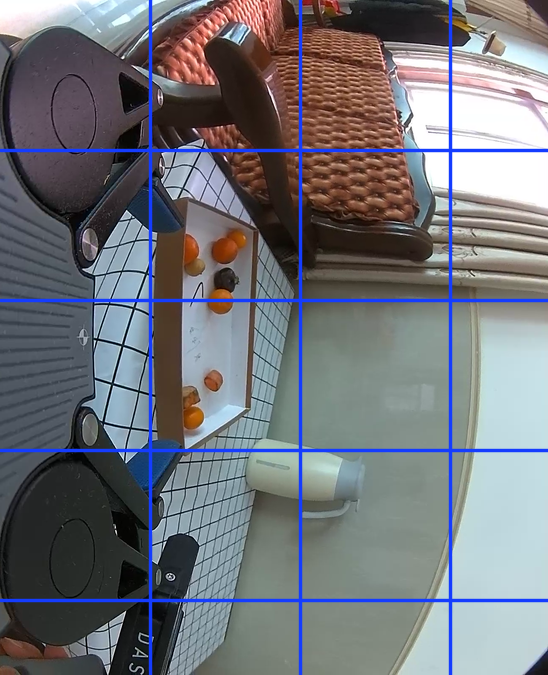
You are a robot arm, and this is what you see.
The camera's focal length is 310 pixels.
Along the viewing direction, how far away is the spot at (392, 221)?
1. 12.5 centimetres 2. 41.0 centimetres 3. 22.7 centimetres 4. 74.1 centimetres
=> 4. 74.1 centimetres
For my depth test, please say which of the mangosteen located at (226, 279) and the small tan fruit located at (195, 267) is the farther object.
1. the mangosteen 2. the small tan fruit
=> 1. the mangosteen
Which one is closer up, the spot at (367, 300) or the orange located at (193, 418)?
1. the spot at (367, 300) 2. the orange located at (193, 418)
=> 2. the orange located at (193, 418)
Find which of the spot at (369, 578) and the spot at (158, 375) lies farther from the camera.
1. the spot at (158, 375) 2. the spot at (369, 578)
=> 2. the spot at (369, 578)
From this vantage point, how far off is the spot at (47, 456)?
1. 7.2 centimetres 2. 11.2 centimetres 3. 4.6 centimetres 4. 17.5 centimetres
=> 3. 4.6 centimetres
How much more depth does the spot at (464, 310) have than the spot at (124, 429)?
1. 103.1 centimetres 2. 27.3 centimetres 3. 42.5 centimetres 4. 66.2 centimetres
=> 3. 42.5 centimetres
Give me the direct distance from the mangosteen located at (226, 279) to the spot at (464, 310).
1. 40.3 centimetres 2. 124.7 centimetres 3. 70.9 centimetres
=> 3. 70.9 centimetres
